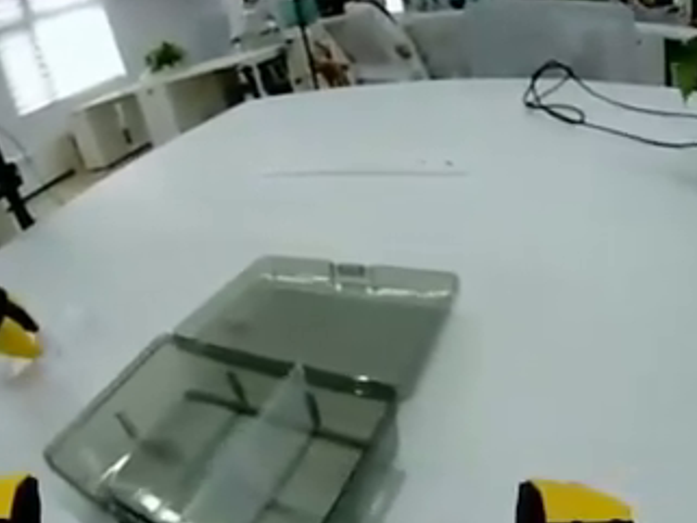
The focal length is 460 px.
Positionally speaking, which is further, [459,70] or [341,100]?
[459,70]

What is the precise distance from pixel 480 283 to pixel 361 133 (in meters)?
0.478

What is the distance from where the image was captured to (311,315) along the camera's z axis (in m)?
0.306

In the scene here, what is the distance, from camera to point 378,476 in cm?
21.8

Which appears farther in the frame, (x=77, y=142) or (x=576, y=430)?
(x=77, y=142)

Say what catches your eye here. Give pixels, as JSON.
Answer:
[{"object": "box", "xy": [235, 445]}]

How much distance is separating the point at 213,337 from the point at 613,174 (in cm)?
47.0

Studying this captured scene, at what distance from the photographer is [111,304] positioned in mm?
412

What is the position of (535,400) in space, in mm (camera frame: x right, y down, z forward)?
(110, 78, 242)

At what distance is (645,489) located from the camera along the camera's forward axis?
174 mm

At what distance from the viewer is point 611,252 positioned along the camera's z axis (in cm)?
34.7

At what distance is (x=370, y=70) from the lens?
6.943ft

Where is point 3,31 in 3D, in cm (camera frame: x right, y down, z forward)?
(-351.4, -254.2, 338.6)

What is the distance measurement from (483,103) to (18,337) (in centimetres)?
81.8

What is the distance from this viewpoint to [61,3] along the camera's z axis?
390.9 centimetres

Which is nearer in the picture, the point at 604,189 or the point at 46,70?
the point at 604,189

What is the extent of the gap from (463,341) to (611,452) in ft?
0.406

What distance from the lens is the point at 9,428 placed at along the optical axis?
273 mm
